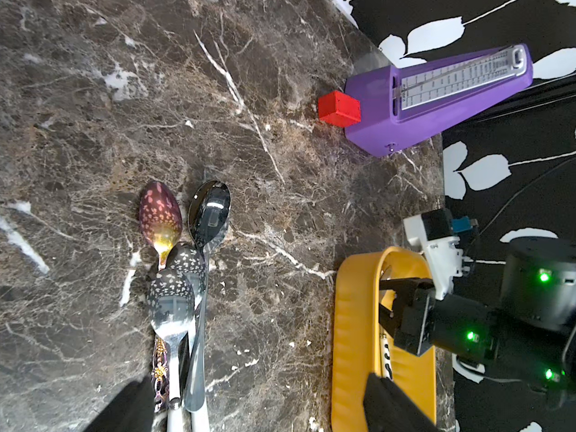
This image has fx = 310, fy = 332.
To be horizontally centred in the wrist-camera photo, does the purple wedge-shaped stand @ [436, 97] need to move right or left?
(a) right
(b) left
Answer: b
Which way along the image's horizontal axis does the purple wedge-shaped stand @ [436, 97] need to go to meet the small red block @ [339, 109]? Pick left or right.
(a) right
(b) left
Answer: b
